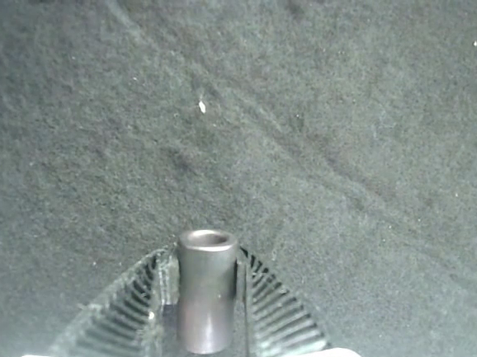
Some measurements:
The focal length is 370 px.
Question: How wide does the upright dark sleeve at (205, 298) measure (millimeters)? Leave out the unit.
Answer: 18

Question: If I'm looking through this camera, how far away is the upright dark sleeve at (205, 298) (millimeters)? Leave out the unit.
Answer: 115

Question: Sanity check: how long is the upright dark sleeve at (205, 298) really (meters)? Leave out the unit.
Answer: 0.039

